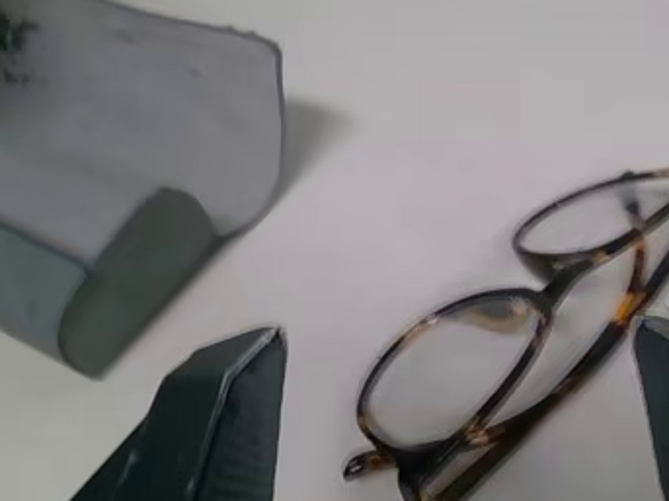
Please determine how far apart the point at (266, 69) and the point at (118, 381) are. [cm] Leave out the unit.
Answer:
11
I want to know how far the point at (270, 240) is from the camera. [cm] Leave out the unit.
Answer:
24
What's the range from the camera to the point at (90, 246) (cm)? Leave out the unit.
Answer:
23
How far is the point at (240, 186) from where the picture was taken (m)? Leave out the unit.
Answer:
0.26
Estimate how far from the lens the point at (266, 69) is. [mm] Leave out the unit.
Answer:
250
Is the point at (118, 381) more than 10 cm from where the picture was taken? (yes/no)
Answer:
yes
